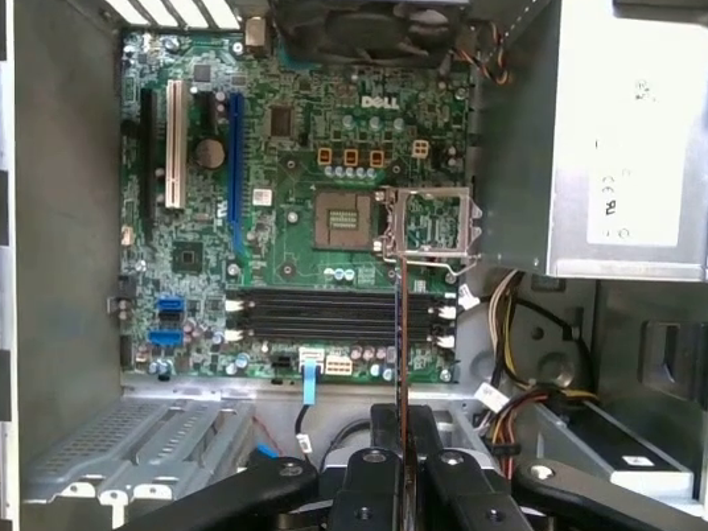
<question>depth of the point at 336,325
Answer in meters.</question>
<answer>about 0.375 m</answer>
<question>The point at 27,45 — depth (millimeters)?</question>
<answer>about 270 mm</answer>
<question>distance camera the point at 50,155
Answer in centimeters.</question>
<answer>about 29.3 cm</answer>
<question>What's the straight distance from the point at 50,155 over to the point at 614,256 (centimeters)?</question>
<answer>about 29.9 cm</answer>
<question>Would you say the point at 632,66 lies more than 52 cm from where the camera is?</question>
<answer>no</answer>
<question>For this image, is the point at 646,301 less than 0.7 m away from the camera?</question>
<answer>yes</answer>
